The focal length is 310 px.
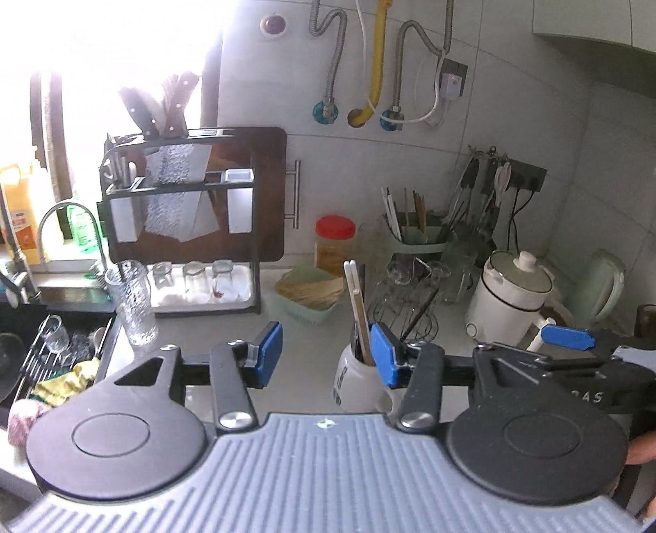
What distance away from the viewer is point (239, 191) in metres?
0.522

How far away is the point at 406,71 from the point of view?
61.4 cm

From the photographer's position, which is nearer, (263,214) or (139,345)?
(139,345)

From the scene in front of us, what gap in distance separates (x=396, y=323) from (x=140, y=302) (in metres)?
0.550

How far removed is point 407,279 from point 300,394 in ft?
1.055

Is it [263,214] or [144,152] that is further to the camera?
[263,214]

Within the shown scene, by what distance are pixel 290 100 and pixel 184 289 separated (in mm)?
487

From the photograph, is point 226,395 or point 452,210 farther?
point 452,210

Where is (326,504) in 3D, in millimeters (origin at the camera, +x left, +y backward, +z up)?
(0, -38, -39)

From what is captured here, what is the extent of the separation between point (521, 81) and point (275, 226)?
2.726ft

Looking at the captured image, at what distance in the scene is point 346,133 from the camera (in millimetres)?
670

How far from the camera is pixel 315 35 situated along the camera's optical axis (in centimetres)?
51.7

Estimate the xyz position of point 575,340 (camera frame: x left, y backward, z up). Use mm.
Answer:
(-251, -226, -82)

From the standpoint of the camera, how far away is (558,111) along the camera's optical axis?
0.736 metres

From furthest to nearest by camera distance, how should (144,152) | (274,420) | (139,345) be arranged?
(139,345), (144,152), (274,420)

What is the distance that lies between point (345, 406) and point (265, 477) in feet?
1.597

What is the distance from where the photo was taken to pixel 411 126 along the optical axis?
2.271 ft

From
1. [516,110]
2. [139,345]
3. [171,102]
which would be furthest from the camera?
[516,110]

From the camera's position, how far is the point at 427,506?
0.036 meters

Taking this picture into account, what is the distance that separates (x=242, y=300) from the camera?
0.676 m

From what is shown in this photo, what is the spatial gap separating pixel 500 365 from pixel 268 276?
29.18 inches

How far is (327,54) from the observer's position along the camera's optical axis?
21.99 inches

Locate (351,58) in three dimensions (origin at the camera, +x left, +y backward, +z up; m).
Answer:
(-0.055, -0.575, 0.445)
